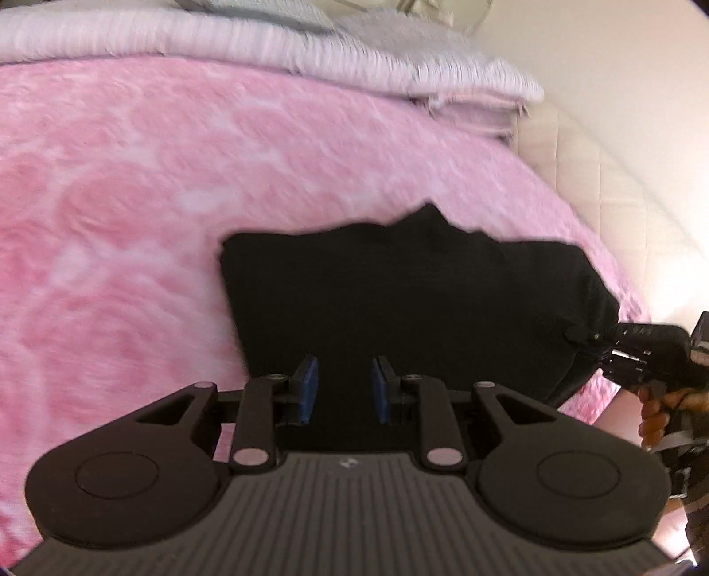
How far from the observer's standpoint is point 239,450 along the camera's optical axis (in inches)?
2.40

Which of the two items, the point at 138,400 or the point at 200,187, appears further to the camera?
the point at 200,187

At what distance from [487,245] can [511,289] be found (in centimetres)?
7.0

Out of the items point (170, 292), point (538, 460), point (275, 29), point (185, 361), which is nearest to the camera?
point (538, 460)

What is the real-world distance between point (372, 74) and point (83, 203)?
0.73 metres

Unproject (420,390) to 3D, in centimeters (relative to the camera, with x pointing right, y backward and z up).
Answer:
(2.0, -9.0, -3.2)

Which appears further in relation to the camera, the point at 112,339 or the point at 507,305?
the point at 507,305

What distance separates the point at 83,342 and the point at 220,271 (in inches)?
4.44

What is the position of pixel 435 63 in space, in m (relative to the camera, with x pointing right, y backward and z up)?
(0.236, -0.751, 0.603)

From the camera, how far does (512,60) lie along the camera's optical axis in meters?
1.22

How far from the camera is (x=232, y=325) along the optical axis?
20.5 cm

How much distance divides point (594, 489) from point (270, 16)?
0.89m

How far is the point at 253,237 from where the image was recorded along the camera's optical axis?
259 millimetres

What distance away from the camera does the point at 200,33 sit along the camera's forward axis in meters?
0.49

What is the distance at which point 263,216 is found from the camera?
0.977 ft

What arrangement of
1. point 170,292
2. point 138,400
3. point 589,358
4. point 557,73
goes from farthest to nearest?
point 557,73 → point 589,358 → point 170,292 → point 138,400

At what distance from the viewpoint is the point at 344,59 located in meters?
0.67

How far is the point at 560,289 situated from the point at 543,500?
40.6 centimetres

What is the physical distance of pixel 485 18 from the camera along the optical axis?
128.5cm

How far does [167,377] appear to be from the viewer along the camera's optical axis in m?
0.16

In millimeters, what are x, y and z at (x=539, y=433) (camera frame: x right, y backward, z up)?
(43, -60, -35)

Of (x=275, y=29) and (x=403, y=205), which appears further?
(x=275, y=29)

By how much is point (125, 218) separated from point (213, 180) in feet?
0.35
